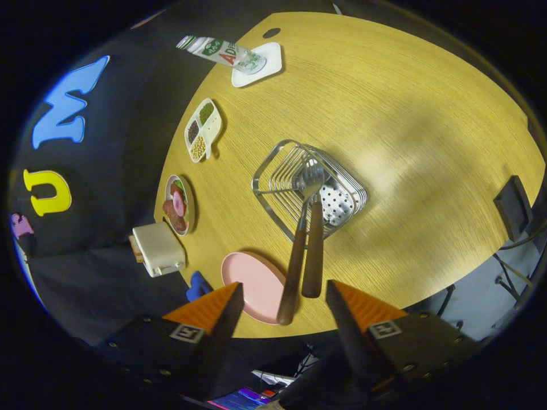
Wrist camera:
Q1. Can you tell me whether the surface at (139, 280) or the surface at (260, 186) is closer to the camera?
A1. the surface at (260, 186)

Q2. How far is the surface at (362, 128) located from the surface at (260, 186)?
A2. 19.8 cm

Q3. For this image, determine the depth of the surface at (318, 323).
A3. 27.1 cm

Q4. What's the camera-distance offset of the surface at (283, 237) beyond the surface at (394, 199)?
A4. 10.9 cm

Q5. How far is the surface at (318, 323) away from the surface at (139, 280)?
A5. 85.5 cm

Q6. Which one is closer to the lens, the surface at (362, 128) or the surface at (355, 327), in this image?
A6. the surface at (355, 327)

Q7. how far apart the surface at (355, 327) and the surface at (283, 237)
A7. 23.7 cm

